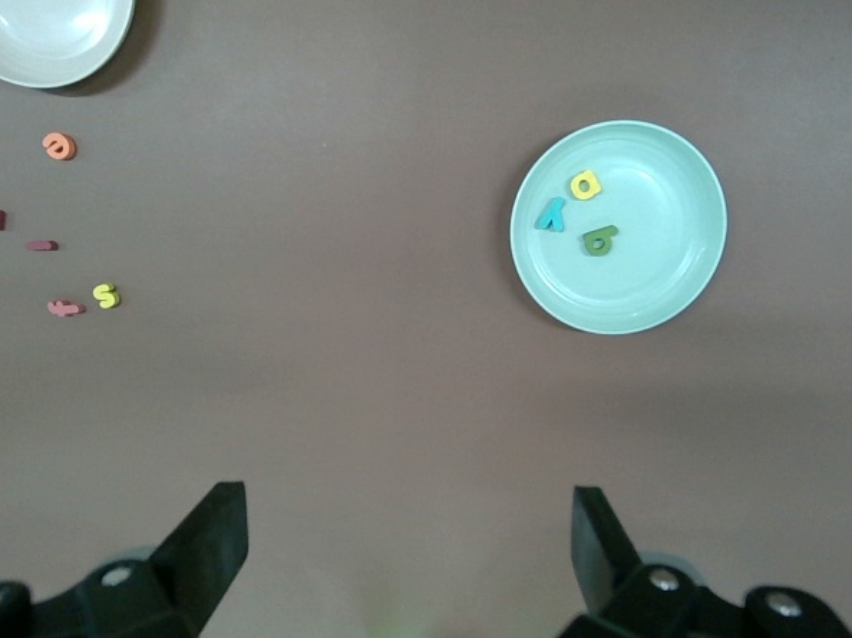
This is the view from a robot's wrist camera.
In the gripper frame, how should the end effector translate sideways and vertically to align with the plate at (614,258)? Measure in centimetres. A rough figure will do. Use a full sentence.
The alignment correction needed for the plate at (614,258) in the gripper's own frame is 17 cm to the right and 5 cm up.
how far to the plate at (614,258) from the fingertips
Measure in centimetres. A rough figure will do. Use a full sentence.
The plate at (614,258) lies roughly 43 cm from the fingertips.
